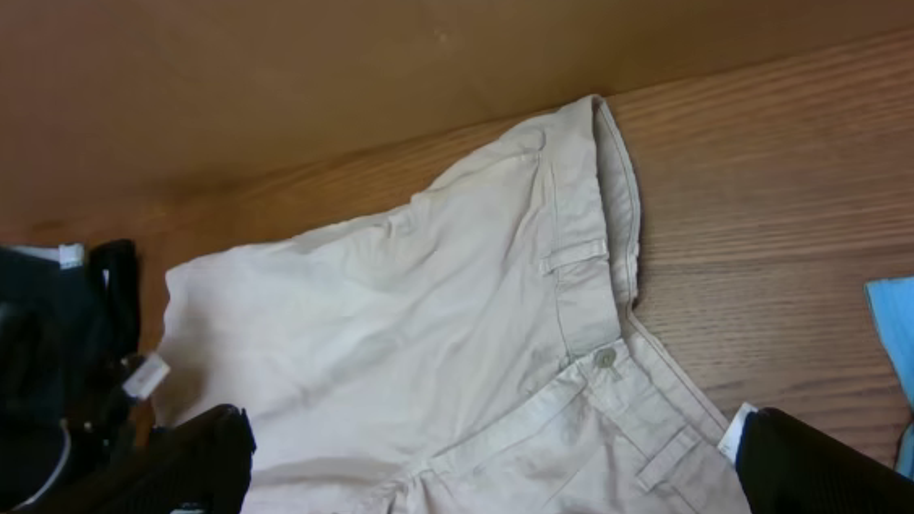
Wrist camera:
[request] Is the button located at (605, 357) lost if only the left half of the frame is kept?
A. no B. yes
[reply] B
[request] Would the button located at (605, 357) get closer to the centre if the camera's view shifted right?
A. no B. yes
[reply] B
